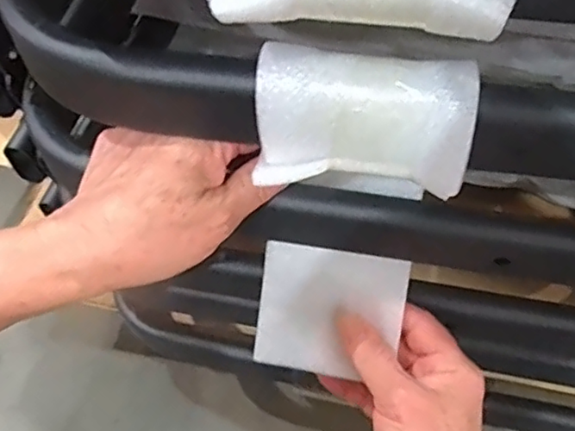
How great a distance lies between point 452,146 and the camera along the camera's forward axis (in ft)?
0.701

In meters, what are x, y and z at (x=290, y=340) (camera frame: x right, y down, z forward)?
(0.002, 0.070, 0.346)

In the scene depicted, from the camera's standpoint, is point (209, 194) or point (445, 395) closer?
point (209, 194)

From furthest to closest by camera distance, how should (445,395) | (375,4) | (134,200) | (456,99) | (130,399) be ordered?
(130,399) > (445,395) > (134,200) > (456,99) > (375,4)

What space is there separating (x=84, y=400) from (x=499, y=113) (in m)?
0.584

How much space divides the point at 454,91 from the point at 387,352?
0.155 metres

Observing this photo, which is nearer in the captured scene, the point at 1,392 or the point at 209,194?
the point at 209,194

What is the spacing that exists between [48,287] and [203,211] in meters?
0.066

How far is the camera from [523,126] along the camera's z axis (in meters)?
0.215

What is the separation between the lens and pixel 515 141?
0.218 m

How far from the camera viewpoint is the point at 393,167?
9.10 inches

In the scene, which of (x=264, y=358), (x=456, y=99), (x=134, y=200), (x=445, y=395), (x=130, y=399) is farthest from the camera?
(x=130, y=399)

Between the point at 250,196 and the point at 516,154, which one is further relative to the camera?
the point at 250,196

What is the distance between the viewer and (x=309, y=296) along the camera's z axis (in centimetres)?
34.2

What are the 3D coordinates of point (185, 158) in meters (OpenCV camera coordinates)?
(-0.042, -0.024, 0.257)

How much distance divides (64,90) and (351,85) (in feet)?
0.426

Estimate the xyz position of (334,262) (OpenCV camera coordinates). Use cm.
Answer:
(2.6, 2.6, 33.7)

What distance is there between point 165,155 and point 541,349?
10.43 inches

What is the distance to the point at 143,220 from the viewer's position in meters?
0.249

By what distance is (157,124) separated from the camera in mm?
268

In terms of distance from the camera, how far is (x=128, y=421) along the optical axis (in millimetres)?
650

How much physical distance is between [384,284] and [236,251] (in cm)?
9.4

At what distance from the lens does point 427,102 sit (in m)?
0.211
